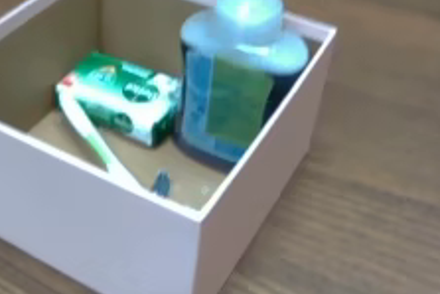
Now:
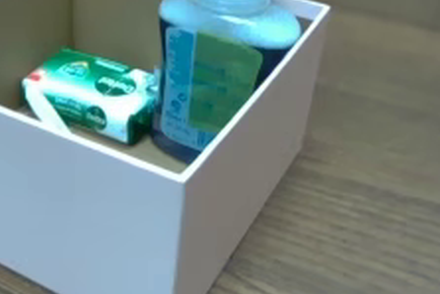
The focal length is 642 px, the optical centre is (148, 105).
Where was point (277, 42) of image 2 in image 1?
[287, 68]
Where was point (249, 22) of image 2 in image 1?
[261, 51]
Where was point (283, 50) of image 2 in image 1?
[293, 76]
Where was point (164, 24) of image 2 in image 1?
[185, 46]
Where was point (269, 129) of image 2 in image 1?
[276, 150]
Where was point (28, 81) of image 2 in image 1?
[61, 87]
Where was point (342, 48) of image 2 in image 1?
[351, 42]
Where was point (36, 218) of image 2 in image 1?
[75, 232]
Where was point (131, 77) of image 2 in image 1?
[154, 84]
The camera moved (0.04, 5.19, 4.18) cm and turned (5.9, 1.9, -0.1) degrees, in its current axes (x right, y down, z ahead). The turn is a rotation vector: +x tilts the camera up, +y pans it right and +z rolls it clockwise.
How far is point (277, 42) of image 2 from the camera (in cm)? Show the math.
Same point in image 1: (287, 68)
Lens distortion: small
Without the rotation = (287, 68) rotated by (-5.9, -1.9, 0.1) degrees = (265, 134)
Shift in y = 134 - 42 = 92 px
Pixels from centre = 134 - 105 = 29 px
Depth = (focal length * move down - pixels from centre * move ahead) / shift = (642 * 5.19 - 29 * 4.18) / 92 = (3331.98 - 121.22) / 92 = 3210.76 / 92 = 34.9 cm
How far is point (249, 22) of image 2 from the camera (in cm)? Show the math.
Same point in image 1: (261, 51)
Lens distortion: small
Without the rotation = (261, 51) rotated by (-5.9, -1.9, 0.1) degrees = (239, 118)
Shift in y = 118 - 22 = 96 px
Pixels from centre = 118 - 105 = 13 px
Depth = (focal length * move down - pixels from centre * move ahead) / shift = (642 * 5.19 - 13 * 4.18) / 96 = (3331.98 - 54.34) / 96 = 3277.64 / 96 = 34.1 cm
